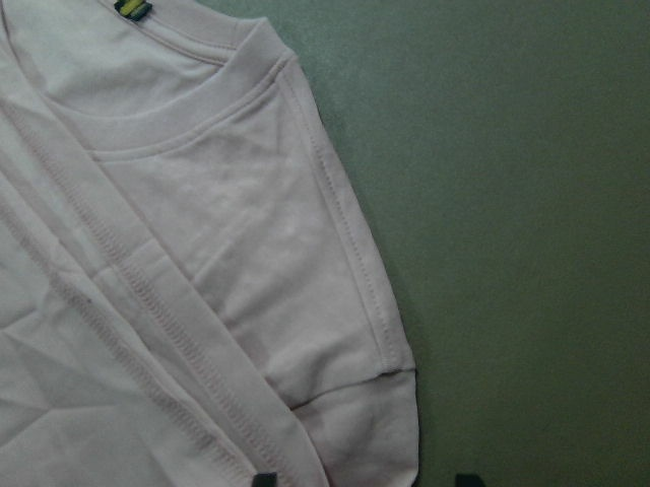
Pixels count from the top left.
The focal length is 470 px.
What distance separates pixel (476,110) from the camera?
~18.3 centimetres

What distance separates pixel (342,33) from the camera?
~19.9 centimetres

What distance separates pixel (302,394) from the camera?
~16.9 centimetres

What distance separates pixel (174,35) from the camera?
~20.9 centimetres

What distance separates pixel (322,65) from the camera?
~19.6 centimetres

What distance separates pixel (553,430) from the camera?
~15.6 centimetres

